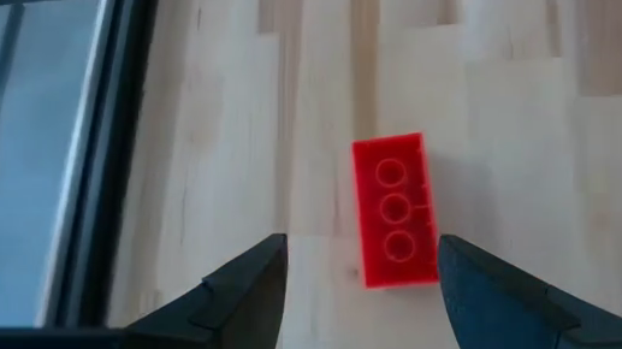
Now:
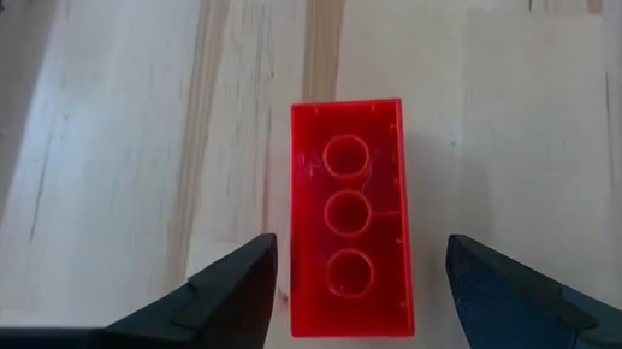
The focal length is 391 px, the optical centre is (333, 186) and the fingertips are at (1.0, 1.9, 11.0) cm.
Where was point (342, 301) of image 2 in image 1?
[395, 263]
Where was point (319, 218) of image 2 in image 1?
[376, 213]
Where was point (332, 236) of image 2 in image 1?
[386, 224]
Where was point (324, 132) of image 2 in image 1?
[374, 158]
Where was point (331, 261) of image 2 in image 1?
[387, 239]
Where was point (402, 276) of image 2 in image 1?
[433, 245]
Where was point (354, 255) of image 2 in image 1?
[401, 234]
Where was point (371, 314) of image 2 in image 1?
[414, 270]
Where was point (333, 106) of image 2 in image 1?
[379, 141]
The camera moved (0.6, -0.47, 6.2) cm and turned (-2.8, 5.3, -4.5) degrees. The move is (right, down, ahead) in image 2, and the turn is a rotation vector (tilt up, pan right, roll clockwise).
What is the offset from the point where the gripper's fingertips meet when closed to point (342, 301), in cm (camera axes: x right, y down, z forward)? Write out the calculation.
Same point in image 1: (395, 263)
Lens distortion: small
Without the rotation = (395, 263) rotated by (2.8, -5.3, 4.5) degrees = (353, 246)
Disparity in y = 246 - 301 = -55 px
Pixels from centre = 246 - 186 = 60 px
Depth = (focal length × move down - pixels from centre × move ahead) / disparity = (391 × (-0.47) - 60 × 6.2) / (-55) = (-183.77 - 372) / (-55) = -555.77 / (-55) = 10.1 cm
Right of the camera = (x - centre x) × depth / focal length = (342 - 333) × 10.1 / 391 = 0.2 cm
Down from the camera = (y - centre y) × depth / focal length = (301 - 186) × 10.1 / 391 = 3.0 cm
Offset = (right, down, depth) - fingertips = (0.2, 3.0, 10.1) - (1.0, 1.9, 11.0) = (-0.8, 1.1, -0.9) cm
Between the fingers? yes
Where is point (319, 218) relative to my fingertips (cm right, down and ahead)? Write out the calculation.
Same point in image 1: (376, 213)
Lens distortion: small
Without the rotation = (376, 213) rotated by (2.8, -5.3, 4.5) degrees = (338, 196)
Disparity in y = 196 - 218 = -22 px
Pixels from centre = 196 - 186 = 10 px
Depth = (focal length × move down - pixels from centre × move ahead) / disparity = (391 × (-0.47) - 10 × 6.2) / (-22) = (-183.77 - 62) / (-22) = -245.77 / (-22) = 11.2 cm
Right of the camera = (x - centre x) × depth / focal length = (319 - 333) × 11.2 / 391 = -0.4 cm
Down from the camera = (y - centre y) × depth / focal length = (218 - 186) × 11.2 / 391 = 0.9 cm
Offset = (right, down, depth) - fingertips = (-0.4, 0.9, 11.2) - (1.0, 1.9, 11.0) = (-1.4, -1.0, 0.2) cm
Between the fingers? maybe
